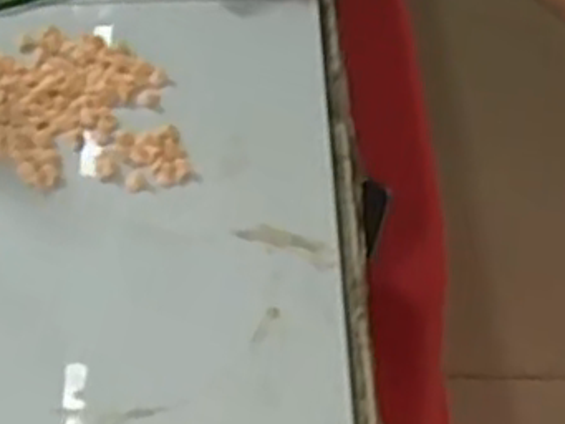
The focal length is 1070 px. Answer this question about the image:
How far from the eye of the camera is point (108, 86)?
37.5 cm

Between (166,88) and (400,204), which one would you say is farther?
(400,204)

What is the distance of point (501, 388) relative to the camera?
3.874ft

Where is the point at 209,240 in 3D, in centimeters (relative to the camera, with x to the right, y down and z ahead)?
(-2.4, 0.9, 34.8)

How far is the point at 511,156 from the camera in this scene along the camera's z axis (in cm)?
115.1

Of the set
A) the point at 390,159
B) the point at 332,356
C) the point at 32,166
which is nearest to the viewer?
the point at 332,356

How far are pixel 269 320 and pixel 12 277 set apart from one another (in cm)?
8.2

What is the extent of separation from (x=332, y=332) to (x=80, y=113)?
0.12 m

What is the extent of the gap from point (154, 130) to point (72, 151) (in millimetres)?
29

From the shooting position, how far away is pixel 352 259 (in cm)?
35.1

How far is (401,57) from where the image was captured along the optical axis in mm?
671

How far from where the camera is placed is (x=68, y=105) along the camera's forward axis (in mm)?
373

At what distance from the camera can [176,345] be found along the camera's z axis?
0.32 m

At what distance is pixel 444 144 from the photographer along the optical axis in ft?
3.72

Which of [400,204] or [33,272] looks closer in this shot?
[33,272]

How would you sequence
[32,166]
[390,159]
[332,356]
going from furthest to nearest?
[390,159], [32,166], [332,356]

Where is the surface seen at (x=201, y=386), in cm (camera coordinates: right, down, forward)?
(-2.4, 5.1, 31.7)

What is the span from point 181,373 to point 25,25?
15.4 cm

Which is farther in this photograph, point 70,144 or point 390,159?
point 390,159

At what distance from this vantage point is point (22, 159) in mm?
360

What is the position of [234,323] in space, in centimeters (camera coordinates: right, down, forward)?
(-1.5, 3.4, 33.0)

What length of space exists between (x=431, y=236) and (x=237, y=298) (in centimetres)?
37.7

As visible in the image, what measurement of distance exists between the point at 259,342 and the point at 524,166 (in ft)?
2.88
